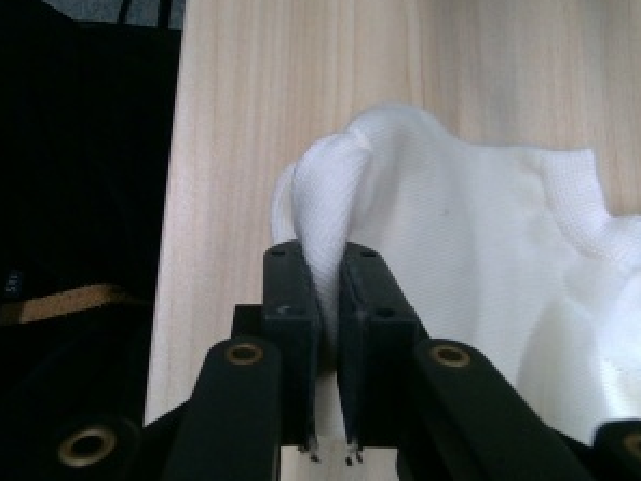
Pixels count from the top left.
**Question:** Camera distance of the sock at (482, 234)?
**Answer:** 5.5 inches

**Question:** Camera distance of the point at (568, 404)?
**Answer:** 4.7 inches

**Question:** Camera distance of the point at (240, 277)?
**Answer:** 5.7 inches

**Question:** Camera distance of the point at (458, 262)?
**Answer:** 4.9 inches

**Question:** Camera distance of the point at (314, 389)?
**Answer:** 3.0 inches

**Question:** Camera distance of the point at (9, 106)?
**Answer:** 9.0 inches

